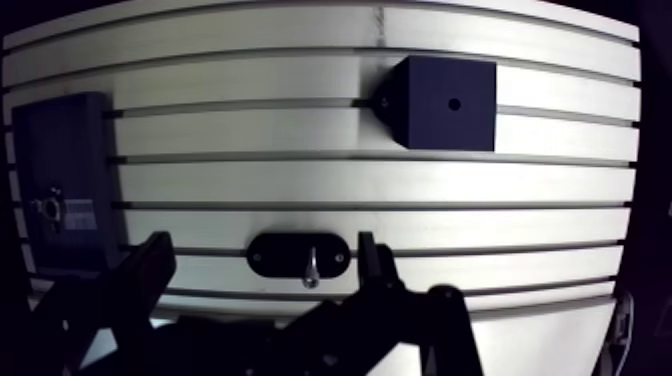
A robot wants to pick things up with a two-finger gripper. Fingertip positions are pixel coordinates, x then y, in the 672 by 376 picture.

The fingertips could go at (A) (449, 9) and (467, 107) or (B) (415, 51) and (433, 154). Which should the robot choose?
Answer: B

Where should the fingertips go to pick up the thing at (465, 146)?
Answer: [[431, 155], [433, 51]]

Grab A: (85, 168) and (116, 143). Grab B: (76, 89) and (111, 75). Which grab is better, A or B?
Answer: A

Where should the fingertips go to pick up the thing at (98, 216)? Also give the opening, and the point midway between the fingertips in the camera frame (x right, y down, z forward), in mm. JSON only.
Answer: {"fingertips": [[83, 175], [123, 165]], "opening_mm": 58, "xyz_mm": [-246, -30, 357]}

